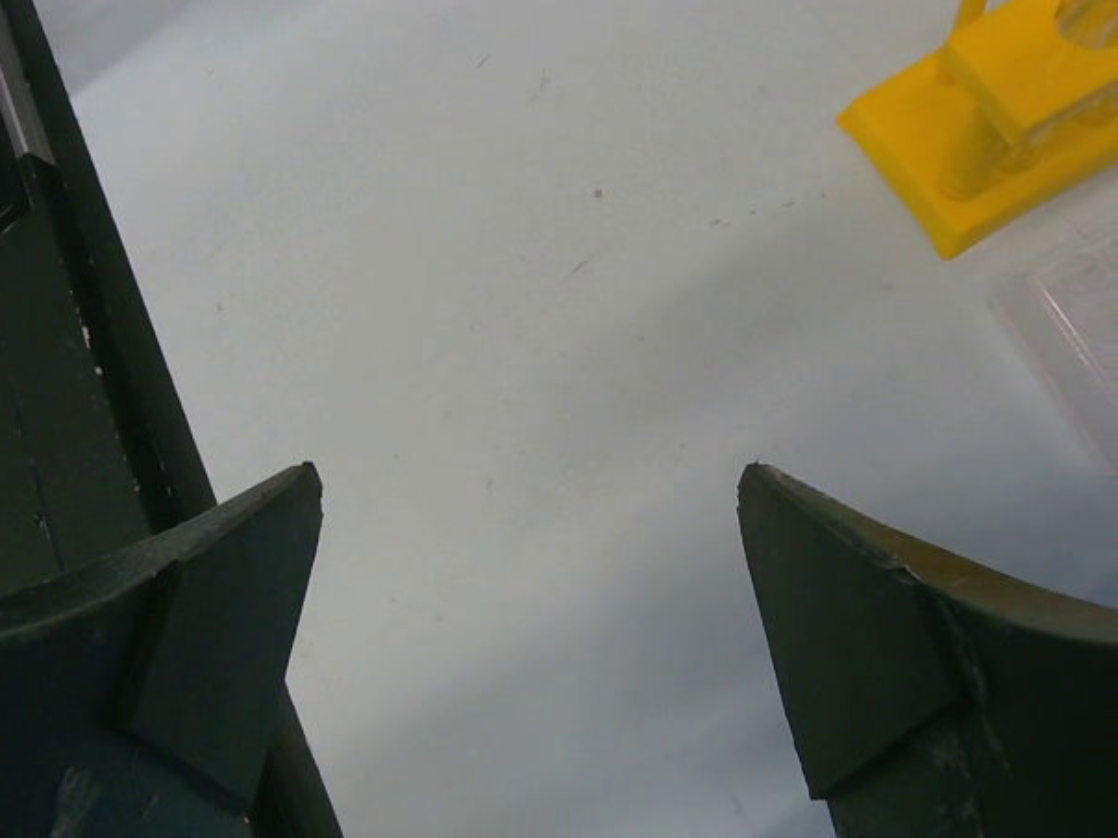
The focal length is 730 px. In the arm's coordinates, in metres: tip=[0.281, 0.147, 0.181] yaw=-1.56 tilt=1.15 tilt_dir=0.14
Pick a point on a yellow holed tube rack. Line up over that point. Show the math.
Yellow holed tube rack: at (1000, 121)
Going straight down, the gripper lands at: (640, 531)
Error right in the image ≈ 0.125 m
Error up in the image ≈ 0.113 m
Image right, in the arm's axes = (cos(yaw), sin(yaw)) = (cos(-1.56), sin(-1.56)) = (0.011, -1.000)
Image up, in the arm's axes = (-sin(yaw), cos(yaw)) = (1.000, 0.011)
Move = error right × image right + error up × image up = 0.125 × (0.011, -1.000) + 0.113 × (1.000, 0.011) = (0.114, -0.124) m
Target = tip + move = (0.281, 0.147) + (0.114, -0.124) = (0.395, 0.023) m
Distance to move = √(0.114² + (-0.124)²) = 0.168 m
Lined up to begin with (within 0.02 m)? 0.168 ≥ 0.02, so no
